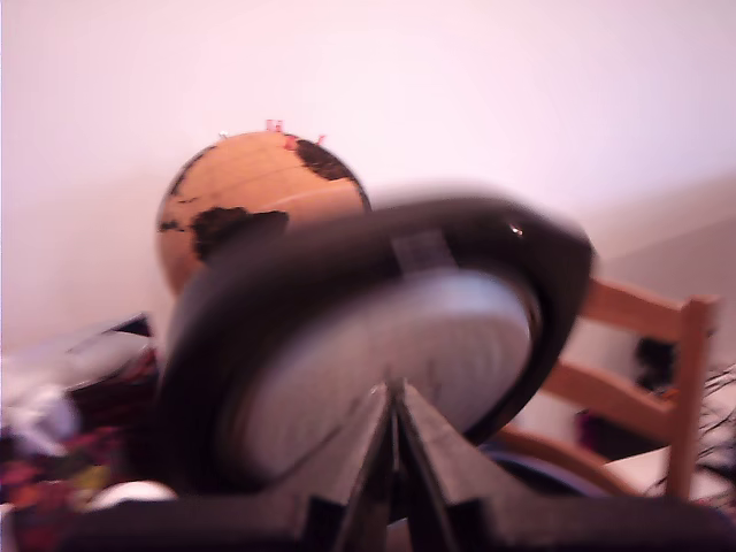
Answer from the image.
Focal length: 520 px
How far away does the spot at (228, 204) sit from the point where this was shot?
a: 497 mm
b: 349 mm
a
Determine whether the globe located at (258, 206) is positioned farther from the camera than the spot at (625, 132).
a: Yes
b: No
b
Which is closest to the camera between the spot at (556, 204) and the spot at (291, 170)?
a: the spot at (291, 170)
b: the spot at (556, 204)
a
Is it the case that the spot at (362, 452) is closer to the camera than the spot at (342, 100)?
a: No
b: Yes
b
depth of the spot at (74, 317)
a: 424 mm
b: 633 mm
b
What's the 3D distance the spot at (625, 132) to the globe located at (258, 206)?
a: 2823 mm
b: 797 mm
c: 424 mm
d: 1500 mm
b
